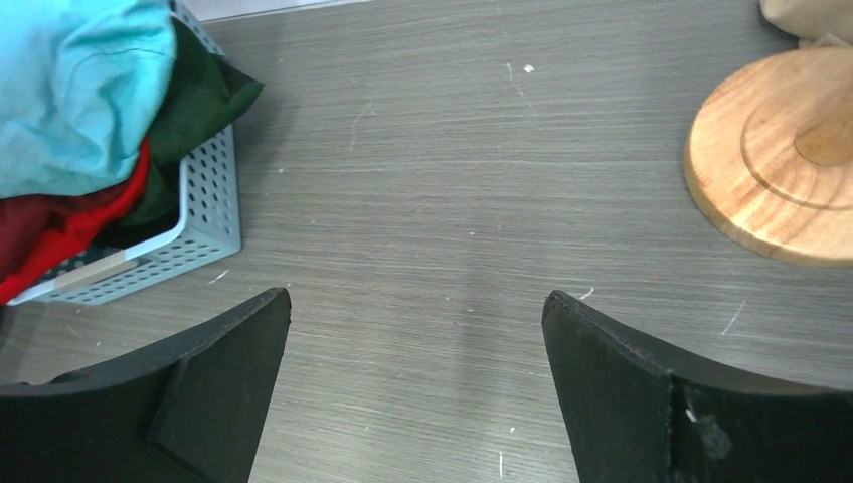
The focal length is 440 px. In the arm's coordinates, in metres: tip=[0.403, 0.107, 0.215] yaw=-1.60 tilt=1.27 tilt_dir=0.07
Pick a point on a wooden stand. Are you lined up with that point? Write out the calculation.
Wooden stand: at (769, 151)
Spot straight below the gripper: (498, 363)
Offset right in the picture ≈ 0.193 m
Offset up in the picture ≈ 0.124 m
Picture right, in the arm's axes = (cos(yaw), sin(yaw)) = (cos(-1.60), sin(-1.60)) = (-0.029, -1.000)
Picture up, in the arm's axes = (-sin(yaw), cos(yaw)) = (1.000, -0.029)
Move = offset right × picture right + offset up × picture up = 0.193 × (-0.029, -1.000) + 0.124 × (1.000, -0.029) = (0.118, -0.197) m
New position = tip + move = (0.403, 0.107) + (0.118, -0.197) = (0.521, -0.090) m
Distance to move = √(0.118² + (-0.197)²) = 0.230 m
Lined up (within 0.02 m)? 0.230 ≥ 0.02, so no
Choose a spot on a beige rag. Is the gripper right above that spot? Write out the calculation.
Beige rag: at (801, 22)
Spot straight below the gripper: (498, 363)
Offset right in the picture ≈ 0.239 m
Offset up in the picture ≈ 0.224 m
Picture right, in the arm's axes = (cos(yaw), sin(yaw)) = (cos(-1.60), sin(-1.60)) = (-0.029, -1.000)
Picture up, in the arm's axes = (-sin(yaw), cos(yaw)) = (1.000, -0.029)
Move = offset right × picture right + offset up × picture up = 0.239 × (-0.029, -1.000) + 0.224 × (1.000, -0.029) = (0.217, -0.245) m
New position = tip + move = (0.403, 0.107) + (0.217, -0.245) = (0.620, -0.138) m
Distance to move = √(0.217² + (-0.245)²) = 0.327 m
Lined up (within 0.02 m)? 0.327 ≥ 0.02, so no
